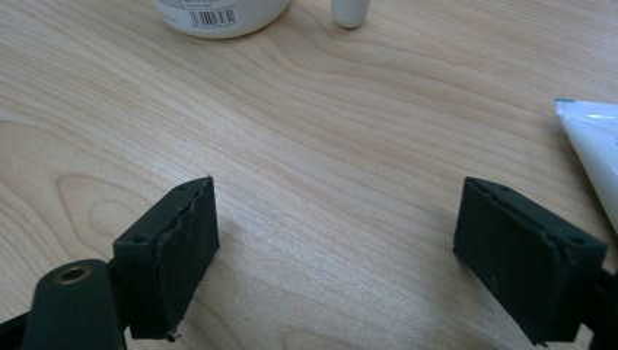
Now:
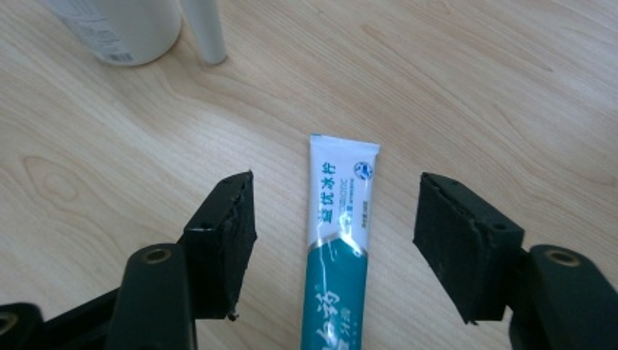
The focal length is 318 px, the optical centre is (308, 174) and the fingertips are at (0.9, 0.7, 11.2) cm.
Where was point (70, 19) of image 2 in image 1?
out of view
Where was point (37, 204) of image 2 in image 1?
[71, 254]
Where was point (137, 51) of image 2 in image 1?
[242, 7]
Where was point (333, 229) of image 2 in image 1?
out of view
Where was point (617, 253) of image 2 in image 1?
out of view
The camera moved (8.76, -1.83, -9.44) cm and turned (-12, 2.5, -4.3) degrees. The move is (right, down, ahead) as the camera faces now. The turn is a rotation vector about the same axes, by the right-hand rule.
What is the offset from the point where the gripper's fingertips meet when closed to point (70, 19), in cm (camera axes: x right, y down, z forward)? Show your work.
Match in image 1: out of view, so can't triangulate
Depth by eye ≈ 18.0 cm
Right of the camera ≈ -13.6 cm
Down from the camera ≈ -8.9 cm
From the fingertips = (right, down, depth) - fingertips = (-13.6, -8.9, 18.0) - (0.9, 0.7, 11.2) = (-14.5, -9.6, 6.8) cm
If I closed now, would that point be between the fingertips? no
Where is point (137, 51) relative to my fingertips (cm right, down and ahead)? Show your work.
Match in image 1: (242, 7)
Lens distortion: small
Corrected for the turn = (242, 7) rotated by (12, -2.5, 4.3) degrees = (234, -99)
Parallax in y = -99 - 51 = -150 px
Pixels from centre = -99 - 174 = -273 px
Depth = (focal length * move down - pixels from centre * move ahead) / parallax = (318 * (-1.83) - (-273) * (-9.44)) / (-150) = (-581.94 - 2577.12) / (-150) = -3159.06 / (-150) = 21.1 cm
Right of the camera = (x - centre x) * depth / focal length = (137 - 308) * 21.1 / 318 = -11.3 cm
Down from the camera = (y - centre y) * depth / focal length = (51 - 174) * 21.1 / 318 = -8.2 cm
From the fingertips = (right, down, depth) - fingertips = (-11.3, -8.2, 21.1) - (0.9, 0.7, 11.2) = (-12.2, -8.9, 9.9) cm
If I closed now, would that point be between the fingertips? no
